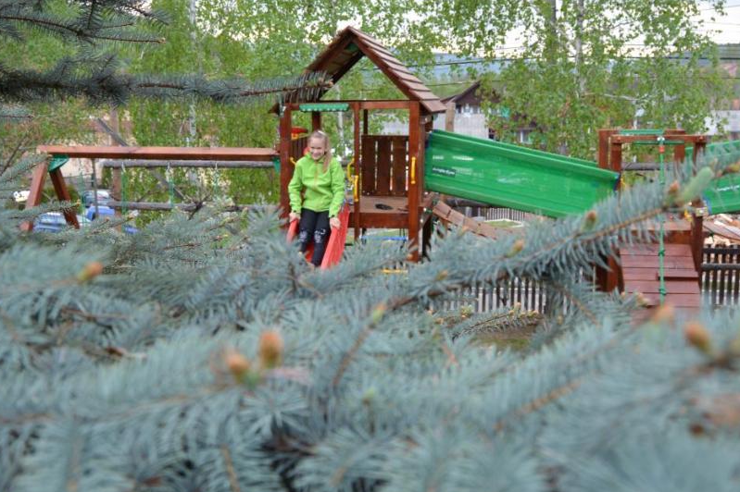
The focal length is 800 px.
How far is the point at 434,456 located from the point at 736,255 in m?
11.1

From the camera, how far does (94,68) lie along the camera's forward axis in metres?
2.36

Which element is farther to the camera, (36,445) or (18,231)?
(18,231)

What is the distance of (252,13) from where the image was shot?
46.9ft

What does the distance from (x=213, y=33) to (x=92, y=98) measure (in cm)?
1286

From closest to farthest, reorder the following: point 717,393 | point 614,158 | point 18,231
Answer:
1. point 717,393
2. point 18,231
3. point 614,158

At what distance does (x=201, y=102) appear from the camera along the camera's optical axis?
248cm

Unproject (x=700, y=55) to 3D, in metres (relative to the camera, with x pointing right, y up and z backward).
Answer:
(5.84, 3.40, -14.43)

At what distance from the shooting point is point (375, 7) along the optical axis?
567 inches

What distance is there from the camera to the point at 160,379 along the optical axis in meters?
0.67

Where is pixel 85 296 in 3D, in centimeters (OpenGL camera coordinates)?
(-34, -6, -93)

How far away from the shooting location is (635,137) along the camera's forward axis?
7.55m

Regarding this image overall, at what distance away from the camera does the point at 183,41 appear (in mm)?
14292

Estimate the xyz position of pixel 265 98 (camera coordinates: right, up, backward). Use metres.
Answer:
(-0.32, 0.45, -2.40)

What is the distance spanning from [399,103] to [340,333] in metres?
6.30

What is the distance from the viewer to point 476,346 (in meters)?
1.18

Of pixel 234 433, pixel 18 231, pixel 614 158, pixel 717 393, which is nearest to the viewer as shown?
pixel 717 393

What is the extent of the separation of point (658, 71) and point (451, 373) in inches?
573

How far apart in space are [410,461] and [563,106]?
13862mm

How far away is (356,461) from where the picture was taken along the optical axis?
0.71 metres

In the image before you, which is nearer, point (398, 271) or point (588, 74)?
point (398, 271)

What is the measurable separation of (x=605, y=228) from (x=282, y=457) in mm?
541
